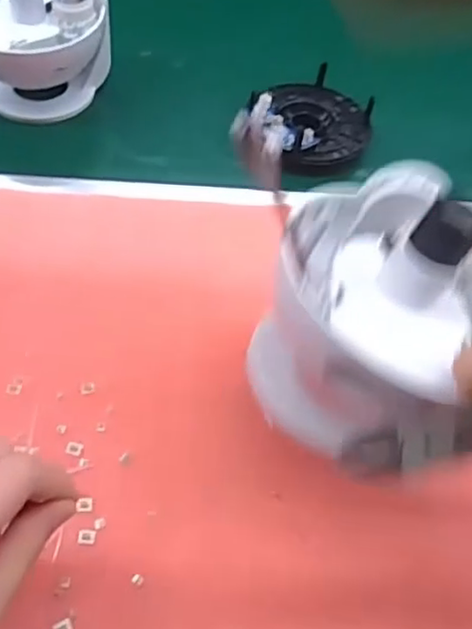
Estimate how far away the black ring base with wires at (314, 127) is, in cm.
51.2
